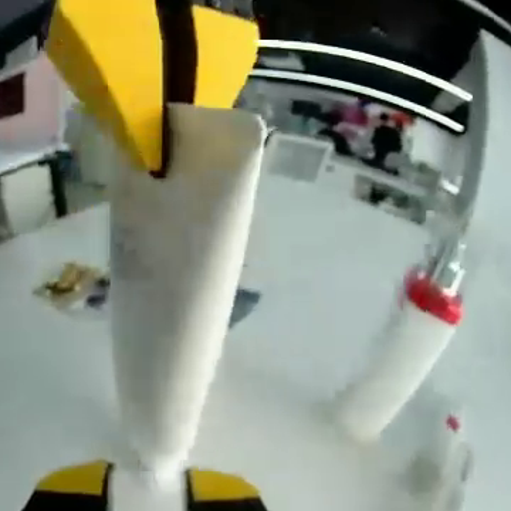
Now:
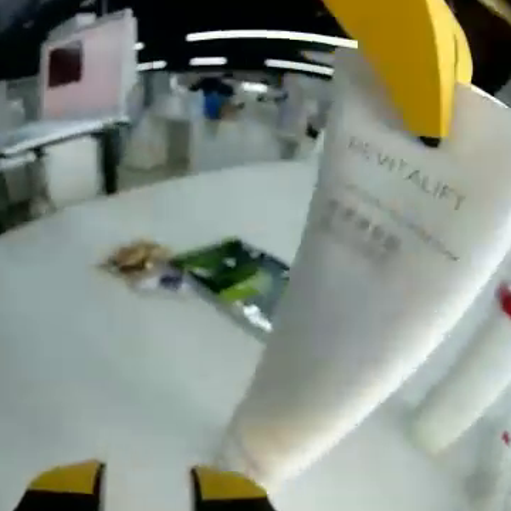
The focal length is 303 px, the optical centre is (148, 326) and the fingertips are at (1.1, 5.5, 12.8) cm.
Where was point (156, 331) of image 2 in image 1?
[89, 347]
